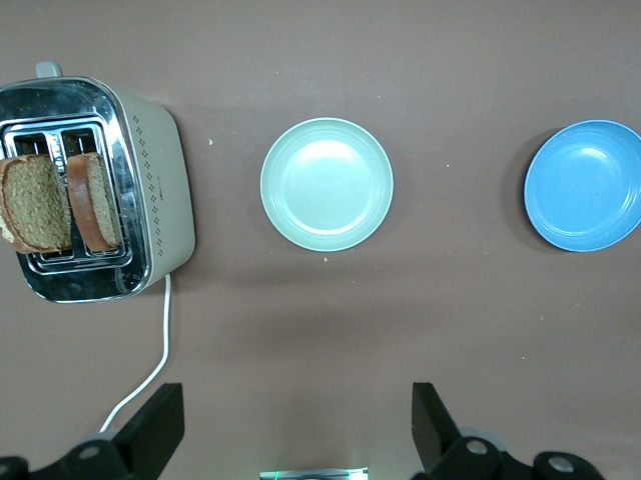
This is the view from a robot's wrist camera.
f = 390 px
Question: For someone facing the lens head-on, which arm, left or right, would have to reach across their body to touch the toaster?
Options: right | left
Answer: left

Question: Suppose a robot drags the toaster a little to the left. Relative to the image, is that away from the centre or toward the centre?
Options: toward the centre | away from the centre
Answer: away from the centre

